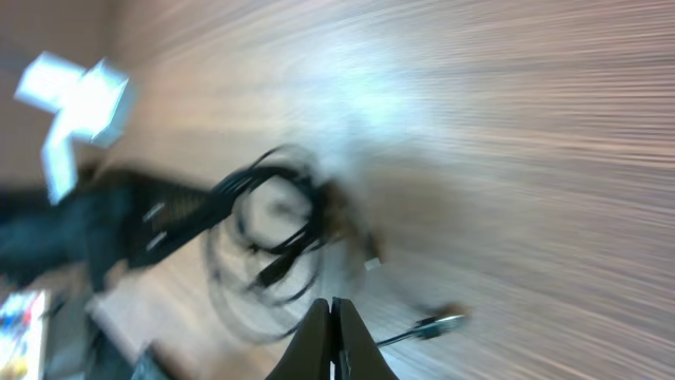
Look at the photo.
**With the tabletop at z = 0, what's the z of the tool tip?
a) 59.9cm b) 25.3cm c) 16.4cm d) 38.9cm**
c)

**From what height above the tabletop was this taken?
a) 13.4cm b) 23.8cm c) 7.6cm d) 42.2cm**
b)

